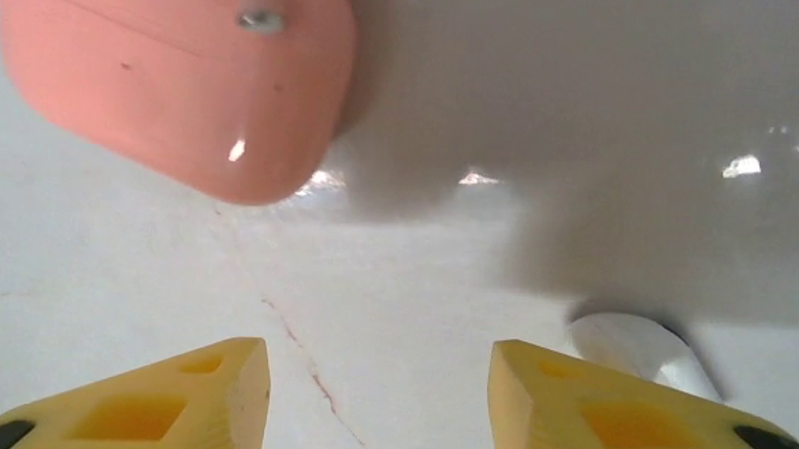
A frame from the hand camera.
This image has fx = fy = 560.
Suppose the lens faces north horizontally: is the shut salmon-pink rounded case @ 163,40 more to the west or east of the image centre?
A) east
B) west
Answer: B)
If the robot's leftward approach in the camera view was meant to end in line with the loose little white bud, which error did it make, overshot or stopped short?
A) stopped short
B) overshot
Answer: B)
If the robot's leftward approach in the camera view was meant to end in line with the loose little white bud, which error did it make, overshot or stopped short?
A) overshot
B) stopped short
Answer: A)
